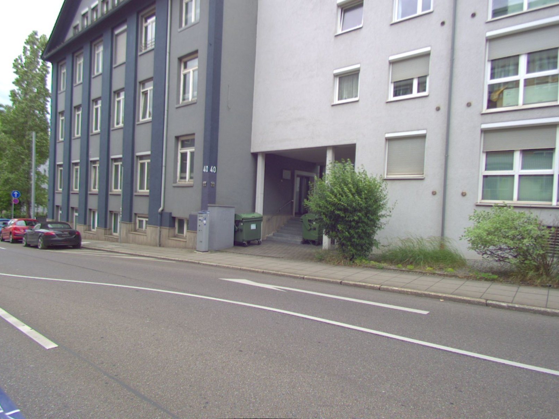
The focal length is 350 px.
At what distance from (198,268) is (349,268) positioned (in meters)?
4.65

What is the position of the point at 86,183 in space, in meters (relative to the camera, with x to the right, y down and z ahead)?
(-12.93, -1.67, 22.60)

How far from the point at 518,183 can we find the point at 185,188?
1261 centimetres

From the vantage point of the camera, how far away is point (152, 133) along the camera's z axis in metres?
17.5

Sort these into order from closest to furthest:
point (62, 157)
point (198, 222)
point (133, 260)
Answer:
point (133, 260)
point (198, 222)
point (62, 157)

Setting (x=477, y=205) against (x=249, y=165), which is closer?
(x=477, y=205)

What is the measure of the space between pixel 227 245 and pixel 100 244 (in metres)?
9.21

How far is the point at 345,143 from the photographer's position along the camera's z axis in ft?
45.4

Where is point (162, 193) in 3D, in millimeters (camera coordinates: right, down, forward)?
(-5846, -767, 17024)

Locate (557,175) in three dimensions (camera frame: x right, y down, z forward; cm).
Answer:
(761, -90, 1001)

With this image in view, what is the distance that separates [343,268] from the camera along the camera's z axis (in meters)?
10.2

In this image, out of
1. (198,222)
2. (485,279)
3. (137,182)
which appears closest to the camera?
(485,279)

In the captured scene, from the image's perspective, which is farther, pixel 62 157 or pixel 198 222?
pixel 62 157

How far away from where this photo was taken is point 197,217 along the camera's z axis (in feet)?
50.0

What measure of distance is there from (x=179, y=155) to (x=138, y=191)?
4019 mm

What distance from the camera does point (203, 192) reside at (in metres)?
15.0

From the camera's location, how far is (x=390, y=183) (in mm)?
12687

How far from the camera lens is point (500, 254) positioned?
9.01m

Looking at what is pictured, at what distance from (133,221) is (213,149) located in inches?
287

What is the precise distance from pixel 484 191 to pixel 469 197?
0.48 metres

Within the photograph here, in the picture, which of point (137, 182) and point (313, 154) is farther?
point (137, 182)

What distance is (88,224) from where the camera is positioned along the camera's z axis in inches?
894

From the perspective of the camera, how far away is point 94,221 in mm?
22717
